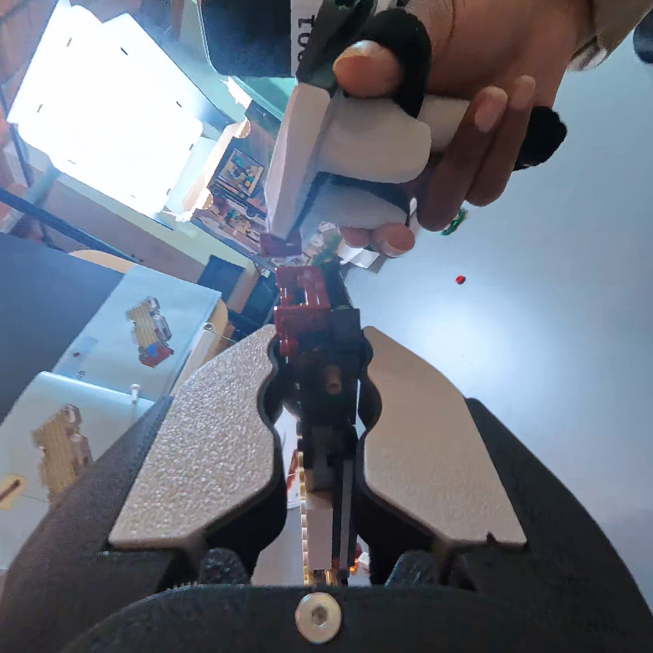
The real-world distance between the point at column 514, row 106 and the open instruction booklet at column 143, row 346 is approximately 43 cm.
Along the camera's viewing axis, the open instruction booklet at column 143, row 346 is 46 cm out.
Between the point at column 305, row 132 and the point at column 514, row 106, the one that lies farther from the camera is the point at column 514, row 106.
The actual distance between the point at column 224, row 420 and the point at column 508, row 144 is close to 18 cm.
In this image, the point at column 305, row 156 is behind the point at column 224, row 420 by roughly 6 cm.
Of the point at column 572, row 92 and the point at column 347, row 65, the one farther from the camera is the point at column 572, row 92.
